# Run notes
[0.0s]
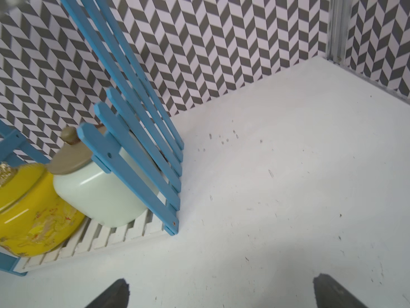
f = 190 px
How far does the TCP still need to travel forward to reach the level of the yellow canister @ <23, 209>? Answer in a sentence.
For the fingertips to be even with the yellow canister @ <23, 209>, the arm must advance 144 millimeters.
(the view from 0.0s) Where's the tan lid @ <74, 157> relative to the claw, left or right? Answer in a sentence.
With the gripper as reference, the tan lid @ <74, 157> sits to the left.
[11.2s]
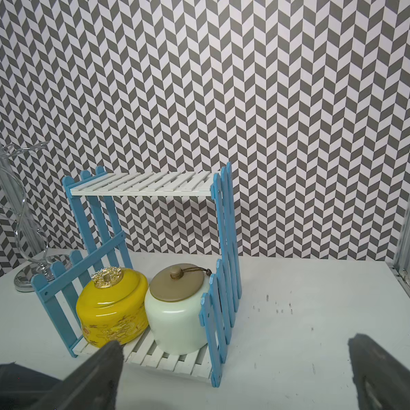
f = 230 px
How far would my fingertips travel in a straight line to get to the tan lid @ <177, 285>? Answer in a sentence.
The gap between the jaw tips and the tan lid @ <177, 285> is about 317 millimeters.
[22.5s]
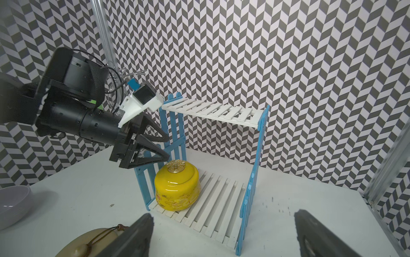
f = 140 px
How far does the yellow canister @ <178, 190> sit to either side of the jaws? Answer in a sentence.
Taken left-right from the claw, the yellow canister @ <178, 190> is located 103 millimeters left.
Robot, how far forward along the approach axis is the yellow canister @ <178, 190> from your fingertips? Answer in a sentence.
Measured along the approach axis, the fingertips are short of the yellow canister @ <178, 190> by 216 millimeters.
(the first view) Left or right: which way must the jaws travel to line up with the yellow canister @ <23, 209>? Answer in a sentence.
For alignment with the yellow canister @ <23, 209>, the direction of travel is left.
